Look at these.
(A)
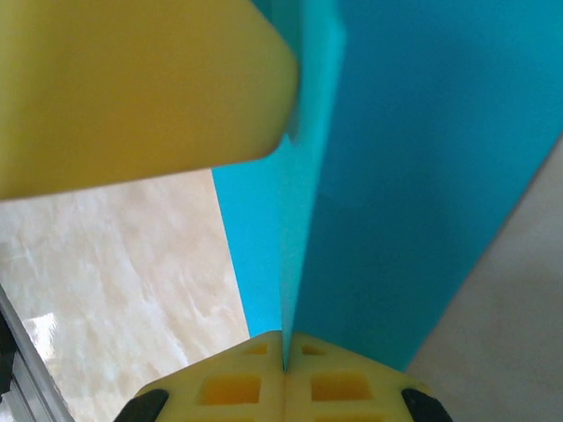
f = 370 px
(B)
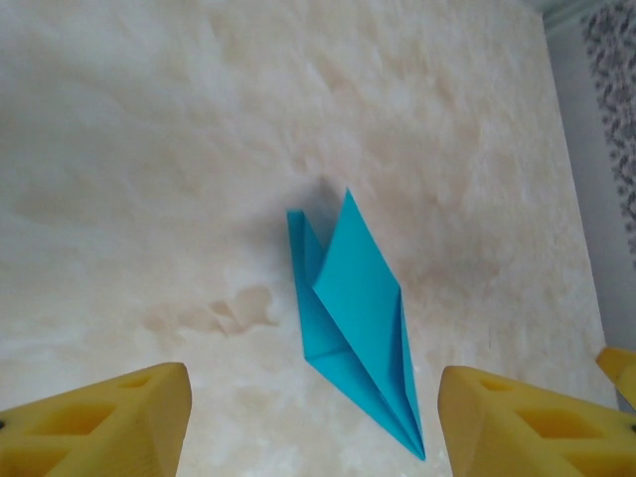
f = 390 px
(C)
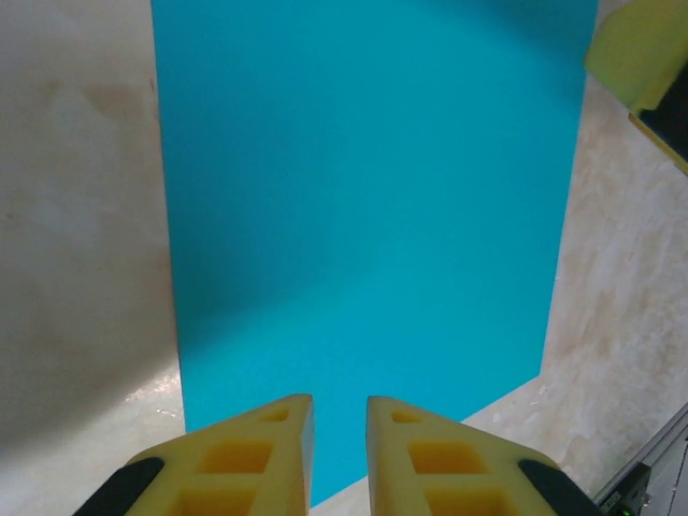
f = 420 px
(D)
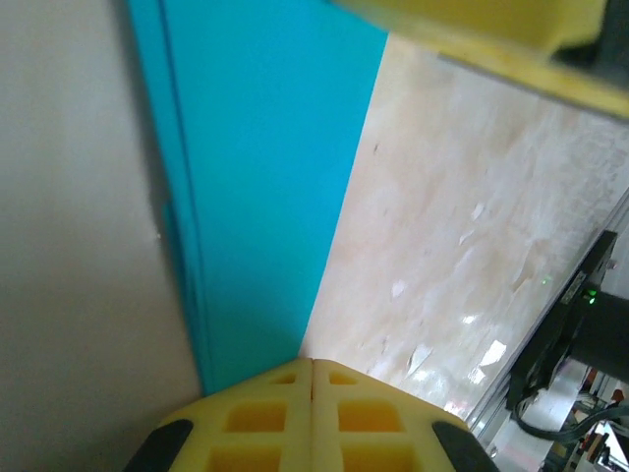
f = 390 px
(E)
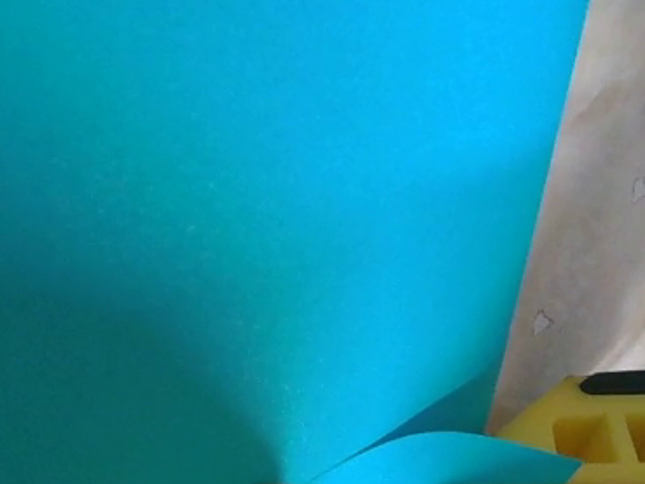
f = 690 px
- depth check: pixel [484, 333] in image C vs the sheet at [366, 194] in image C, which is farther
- The farther one is pixel [484, 333] in image C.
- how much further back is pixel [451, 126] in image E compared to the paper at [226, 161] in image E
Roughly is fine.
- About 3 cm further away.
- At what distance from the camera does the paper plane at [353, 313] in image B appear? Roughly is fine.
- 23 cm, roughly.
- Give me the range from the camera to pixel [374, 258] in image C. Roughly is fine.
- Estimated at 14 cm.
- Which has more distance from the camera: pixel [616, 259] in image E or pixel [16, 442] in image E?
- Looks like pixel [616, 259] in image E.
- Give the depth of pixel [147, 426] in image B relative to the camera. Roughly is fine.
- Roughly 7 cm.
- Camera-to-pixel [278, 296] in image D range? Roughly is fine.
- Close to 8 cm.
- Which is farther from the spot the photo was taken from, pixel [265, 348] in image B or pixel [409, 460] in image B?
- It's pixel [409, 460] in image B.
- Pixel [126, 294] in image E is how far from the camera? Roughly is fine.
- Roughly 6 cm from the viewpoint.
